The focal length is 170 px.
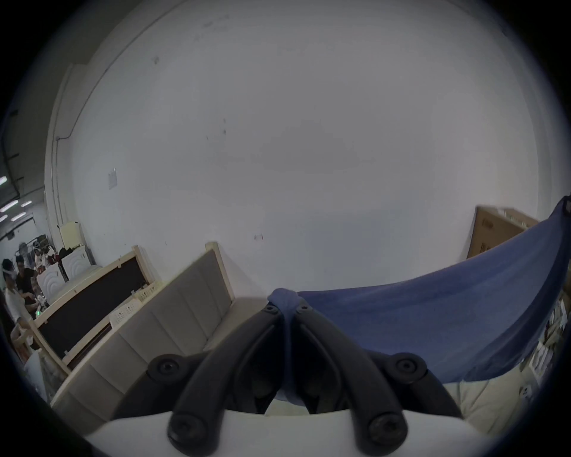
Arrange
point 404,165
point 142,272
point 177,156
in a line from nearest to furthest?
point 404,165 < point 177,156 < point 142,272

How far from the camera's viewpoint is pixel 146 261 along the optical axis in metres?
1.14

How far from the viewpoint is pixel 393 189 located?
2.111 ft

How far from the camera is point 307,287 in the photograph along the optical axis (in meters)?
0.90

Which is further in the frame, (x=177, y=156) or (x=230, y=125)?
(x=177, y=156)

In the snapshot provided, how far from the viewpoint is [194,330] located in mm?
605

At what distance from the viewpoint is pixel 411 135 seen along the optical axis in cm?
54.0

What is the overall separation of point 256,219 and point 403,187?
715mm

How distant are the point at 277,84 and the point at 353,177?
55.3 centimetres

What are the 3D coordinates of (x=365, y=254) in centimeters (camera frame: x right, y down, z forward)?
(39.5, 12.6, 77.2)

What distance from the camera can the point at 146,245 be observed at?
1.07 meters

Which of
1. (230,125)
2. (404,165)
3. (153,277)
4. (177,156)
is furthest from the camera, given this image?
(153,277)

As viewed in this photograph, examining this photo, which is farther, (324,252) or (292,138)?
(324,252)

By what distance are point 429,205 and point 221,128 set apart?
1087mm

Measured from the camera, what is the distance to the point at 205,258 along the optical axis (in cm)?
79.5

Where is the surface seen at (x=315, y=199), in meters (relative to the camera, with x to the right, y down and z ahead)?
(0.134, -0.134, 0.736)

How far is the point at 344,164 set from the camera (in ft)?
2.17

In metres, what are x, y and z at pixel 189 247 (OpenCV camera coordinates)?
(-0.619, 0.114, 0.972)

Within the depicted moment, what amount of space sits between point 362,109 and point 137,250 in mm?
1779

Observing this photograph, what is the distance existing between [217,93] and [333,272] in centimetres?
112.1

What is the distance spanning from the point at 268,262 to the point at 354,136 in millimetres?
741

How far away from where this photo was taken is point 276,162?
715 mm
